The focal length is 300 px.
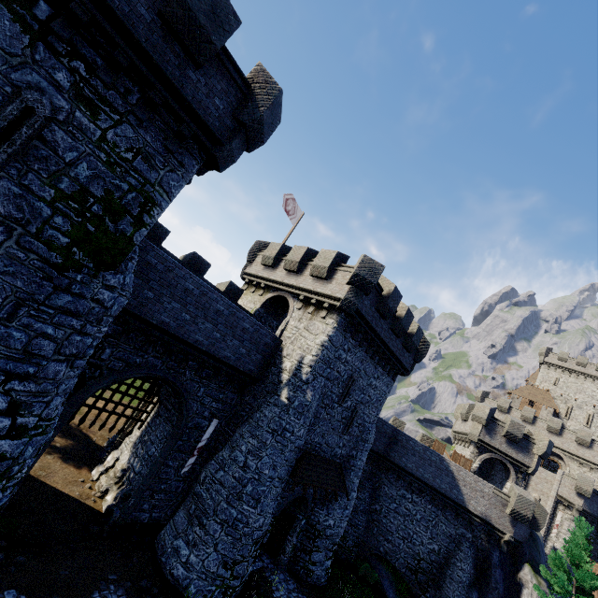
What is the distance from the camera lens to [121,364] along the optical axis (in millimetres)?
12242

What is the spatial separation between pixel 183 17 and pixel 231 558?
18973 mm

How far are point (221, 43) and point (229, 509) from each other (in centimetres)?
1698

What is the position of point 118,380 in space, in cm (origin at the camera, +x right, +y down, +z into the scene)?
(-729, 330, 1206)

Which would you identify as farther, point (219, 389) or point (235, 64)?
point (219, 389)

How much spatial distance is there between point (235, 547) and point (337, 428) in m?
7.97

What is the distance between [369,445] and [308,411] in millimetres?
8793

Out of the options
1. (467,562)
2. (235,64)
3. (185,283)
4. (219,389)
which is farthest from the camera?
(467,562)

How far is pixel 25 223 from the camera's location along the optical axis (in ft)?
23.1

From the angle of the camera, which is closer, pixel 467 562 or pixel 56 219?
pixel 56 219

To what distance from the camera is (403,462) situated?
1000 inches

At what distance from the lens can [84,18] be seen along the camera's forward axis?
6.70m

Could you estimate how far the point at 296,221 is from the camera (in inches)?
960

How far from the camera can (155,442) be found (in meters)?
15.2

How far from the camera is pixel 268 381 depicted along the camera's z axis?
16516mm

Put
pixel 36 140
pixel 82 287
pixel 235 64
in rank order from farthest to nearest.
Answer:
pixel 235 64 → pixel 82 287 → pixel 36 140

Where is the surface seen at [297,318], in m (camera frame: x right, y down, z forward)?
(-0.08, 1.15, 17.88)

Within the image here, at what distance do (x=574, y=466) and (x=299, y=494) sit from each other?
140 ft

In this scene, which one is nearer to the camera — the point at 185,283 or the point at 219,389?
the point at 185,283

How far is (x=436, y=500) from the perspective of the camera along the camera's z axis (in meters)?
24.6

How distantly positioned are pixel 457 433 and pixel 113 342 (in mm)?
34819

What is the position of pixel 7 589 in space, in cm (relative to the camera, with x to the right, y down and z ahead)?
(-863, 860, 887)

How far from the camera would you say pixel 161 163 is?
28.5 ft
